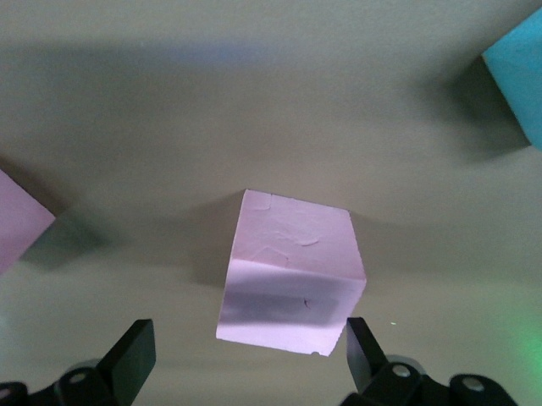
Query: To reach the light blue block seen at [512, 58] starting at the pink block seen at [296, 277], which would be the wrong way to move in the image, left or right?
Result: left
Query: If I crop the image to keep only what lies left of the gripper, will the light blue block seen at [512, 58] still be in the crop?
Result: no
